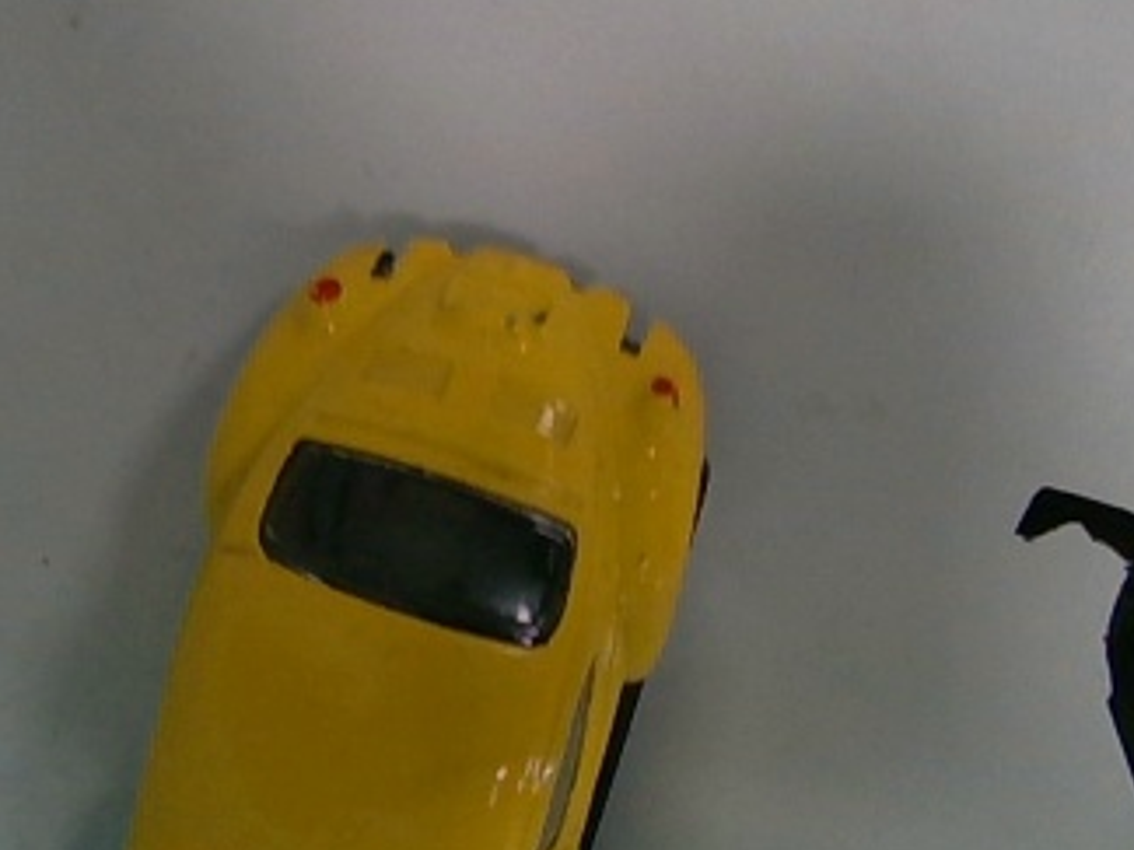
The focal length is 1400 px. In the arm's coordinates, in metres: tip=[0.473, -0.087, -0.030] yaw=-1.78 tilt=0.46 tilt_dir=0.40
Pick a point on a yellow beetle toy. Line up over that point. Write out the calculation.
Yellow beetle toy: at (404, 729)
Where the gripper would land: (537, 511)
Gap right in the picture ≈ -0.010 m
Gap up in the picture ≈ -0.017 m
Picture right, in the arm's axes = (cos(yaw), sin(yaw)) = (cos(-1.78), sin(-1.78)) = (-0.208, -0.978)
Picture up, in the arm's axes = (-sin(yaw), cos(yaw)) = (0.978, -0.208)
Move = gap right × picture right + gap up × picture up = -0.010 × (-0.208, -0.978) + (-0.017) × (0.978, -0.208) = (-0.015, 0.013) m
Goal = tip + move = (0.473, -0.087) + (-0.015, 0.013) = (0.458, -0.074) m
Distance to move = √((-0.015)² + 0.013²) = 0.01985 m
Lined up before moving (within 0.02 m)? 0.01985 < 0.02, so yes
